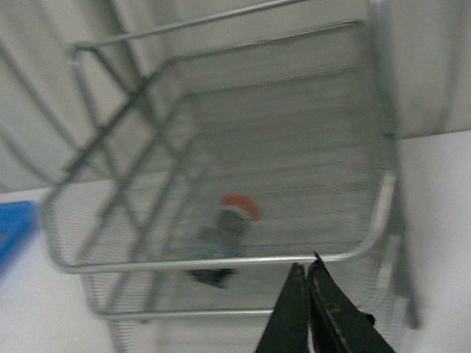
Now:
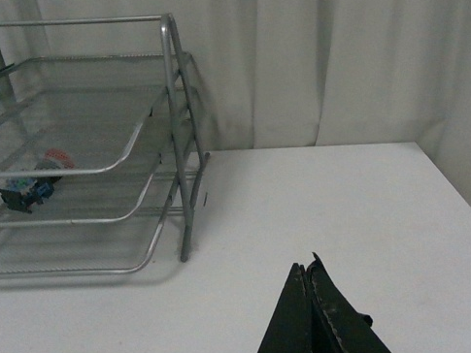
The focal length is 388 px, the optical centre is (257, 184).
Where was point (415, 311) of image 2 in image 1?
out of view
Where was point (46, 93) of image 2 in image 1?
[189, 97]
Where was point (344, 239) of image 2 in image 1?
out of view
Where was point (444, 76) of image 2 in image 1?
out of view
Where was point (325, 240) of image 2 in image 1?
out of view
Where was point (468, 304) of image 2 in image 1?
out of view
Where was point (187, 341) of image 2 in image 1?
out of view
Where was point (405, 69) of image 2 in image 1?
out of view
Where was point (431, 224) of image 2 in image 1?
out of view
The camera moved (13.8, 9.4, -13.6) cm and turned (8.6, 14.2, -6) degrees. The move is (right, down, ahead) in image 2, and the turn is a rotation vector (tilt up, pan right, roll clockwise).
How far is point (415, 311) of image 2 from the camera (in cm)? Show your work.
In image 1: out of view, so can't triangulate
Depth: about 40.5 cm
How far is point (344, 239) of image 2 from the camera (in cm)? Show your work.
In image 1: out of view, so can't triangulate
Depth: about 50.7 cm
